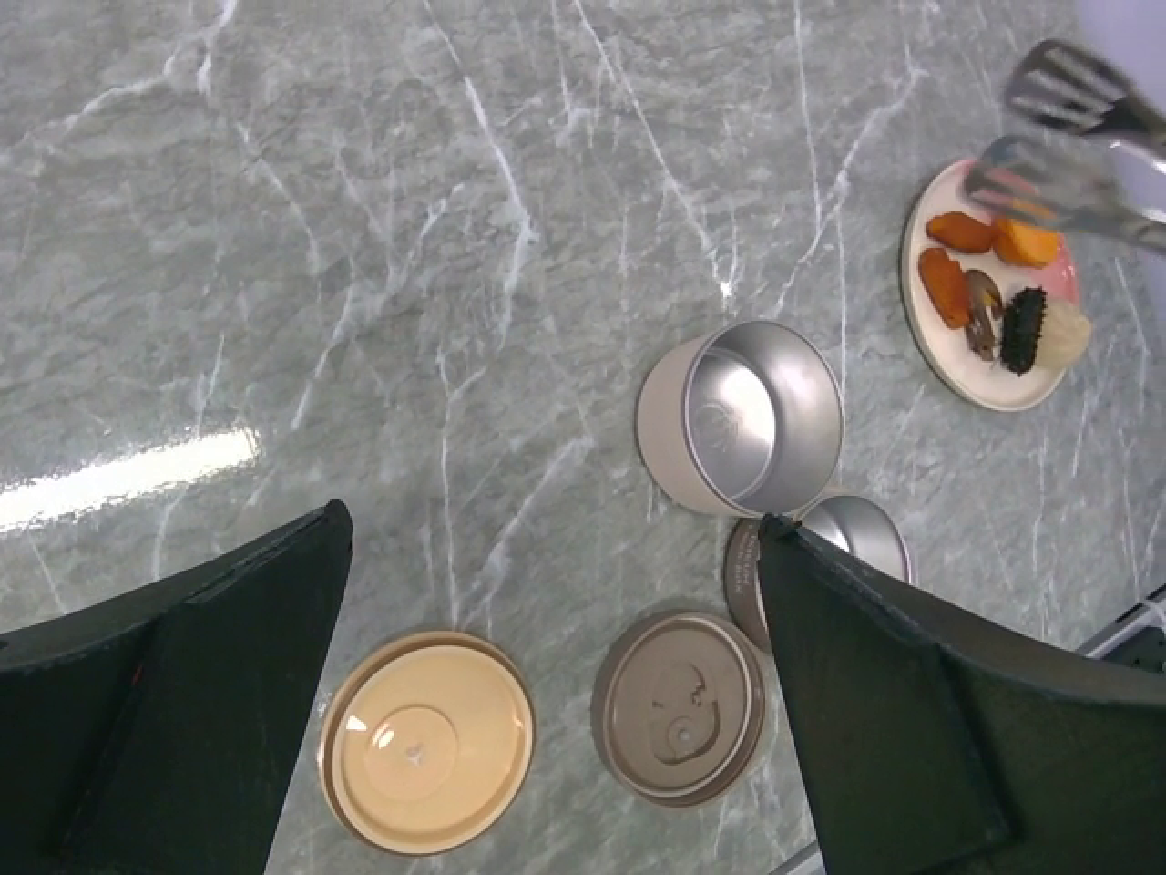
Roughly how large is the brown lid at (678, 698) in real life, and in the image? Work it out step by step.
Physical size ≈ 11.6 cm
Edges: (678, 613), (678, 806)
Apparent size = 806 - 613 = 193 px
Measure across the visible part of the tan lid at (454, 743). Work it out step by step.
Physical size ≈ 11.0 cm
Edges: (321, 743), (532, 743)
Apparent size = 532 - 321 = 211 px
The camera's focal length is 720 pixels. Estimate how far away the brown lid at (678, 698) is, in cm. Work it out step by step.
Depth = focal length * physical size / apparent size = 720 * 11.6 / 193 = 43.3 cm
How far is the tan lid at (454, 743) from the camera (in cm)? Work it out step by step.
Depth = focal length * physical size / apparent size = 720 * 11.0 / 211 = 37.5 cm
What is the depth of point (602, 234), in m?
0.45
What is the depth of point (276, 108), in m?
0.37
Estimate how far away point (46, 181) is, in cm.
32.8
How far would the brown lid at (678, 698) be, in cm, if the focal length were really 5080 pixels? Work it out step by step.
Depth = focal length * physical size / apparent size = 5080 * 11.6 / 193 = 305.3 cm
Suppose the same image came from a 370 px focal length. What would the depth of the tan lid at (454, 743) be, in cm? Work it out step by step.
Depth = focal length * physical size / apparent size = 370 * 11.0 / 211 = 19.3 cm
